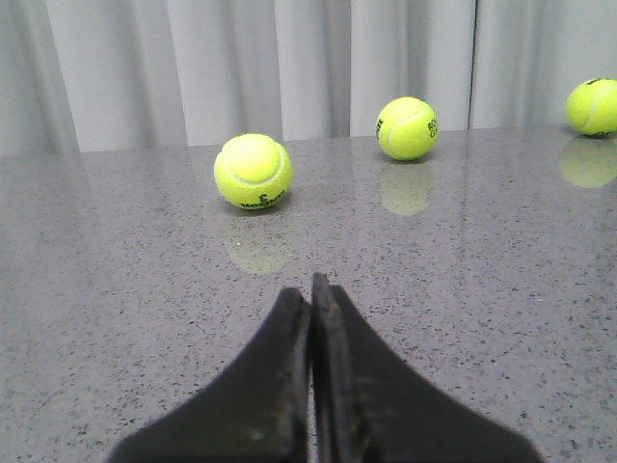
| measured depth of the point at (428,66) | 0.637 m |
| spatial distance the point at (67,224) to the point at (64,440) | 0.285 m |
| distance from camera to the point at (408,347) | 0.244 m |
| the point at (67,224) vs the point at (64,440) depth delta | 0.242 m |
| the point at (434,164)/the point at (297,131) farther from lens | The point at (297,131) |
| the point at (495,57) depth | 0.620 m |
